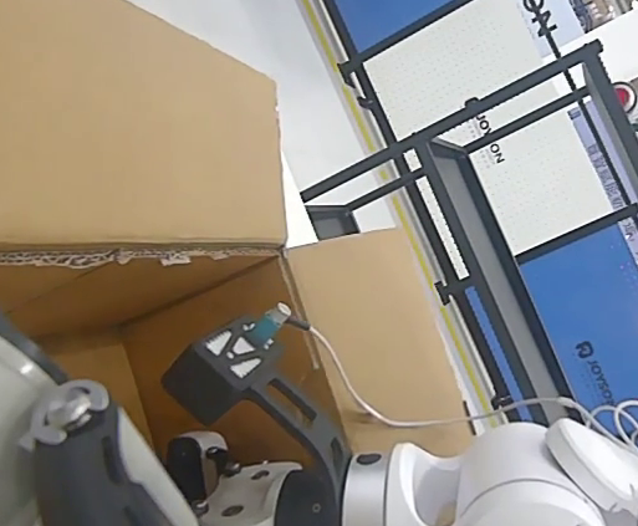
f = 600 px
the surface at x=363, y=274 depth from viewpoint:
46.6 cm
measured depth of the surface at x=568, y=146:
290.5 cm
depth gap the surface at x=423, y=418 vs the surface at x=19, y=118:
22.5 cm
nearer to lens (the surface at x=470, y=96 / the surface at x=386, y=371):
the surface at x=386, y=371
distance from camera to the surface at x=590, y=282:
288.5 cm
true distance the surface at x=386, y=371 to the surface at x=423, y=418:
5.2 cm
